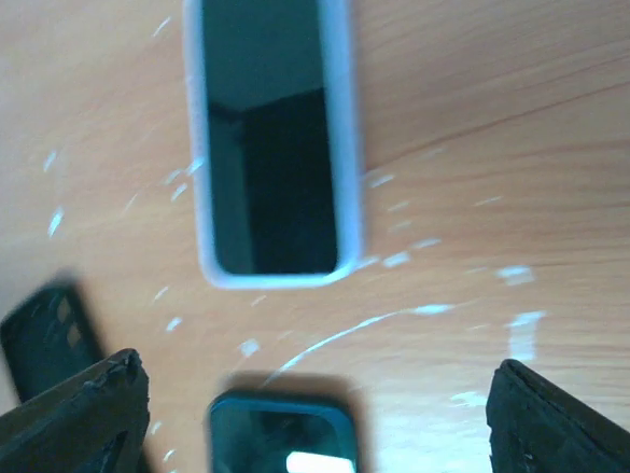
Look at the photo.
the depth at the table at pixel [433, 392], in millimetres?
173 millimetres
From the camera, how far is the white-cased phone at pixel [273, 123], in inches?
7.2 inches
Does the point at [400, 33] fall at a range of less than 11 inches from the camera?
yes
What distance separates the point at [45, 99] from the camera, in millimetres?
261 millimetres
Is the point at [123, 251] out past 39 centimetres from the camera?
no
